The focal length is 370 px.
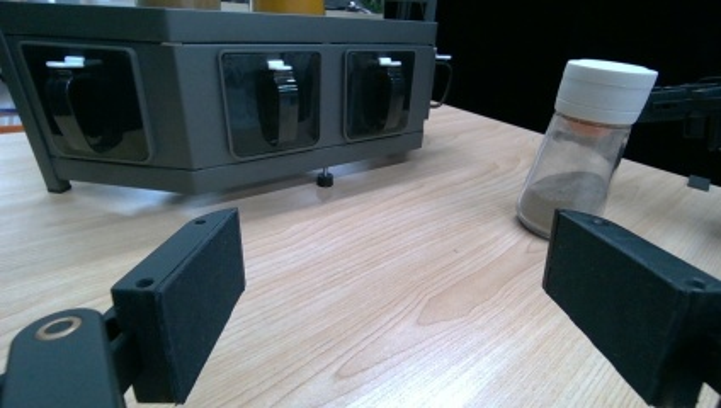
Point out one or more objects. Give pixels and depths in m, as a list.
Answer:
- rack (213, 85): 0.253 m

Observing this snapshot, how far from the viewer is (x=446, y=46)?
138.5 cm

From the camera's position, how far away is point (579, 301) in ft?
0.284

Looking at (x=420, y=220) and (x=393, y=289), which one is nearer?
(x=393, y=289)

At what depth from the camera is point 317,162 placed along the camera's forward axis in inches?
13.06

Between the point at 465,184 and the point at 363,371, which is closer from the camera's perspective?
the point at 363,371

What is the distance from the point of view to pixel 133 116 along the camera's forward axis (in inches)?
9.97

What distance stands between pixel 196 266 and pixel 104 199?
0.280 m

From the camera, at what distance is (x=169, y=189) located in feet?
0.907

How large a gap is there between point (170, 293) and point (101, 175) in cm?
27.5

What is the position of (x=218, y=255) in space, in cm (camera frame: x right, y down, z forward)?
(-3.3, 1.2, 8.6)

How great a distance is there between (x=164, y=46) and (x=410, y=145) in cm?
24.5

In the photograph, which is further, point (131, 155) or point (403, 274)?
point (131, 155)

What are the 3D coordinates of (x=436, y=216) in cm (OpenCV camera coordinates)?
(6.4, 1.0, 31.2)

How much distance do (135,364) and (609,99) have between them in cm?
28.3

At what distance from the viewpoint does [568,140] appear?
0.262m

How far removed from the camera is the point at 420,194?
349 mm

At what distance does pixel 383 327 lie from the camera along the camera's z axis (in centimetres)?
19.6
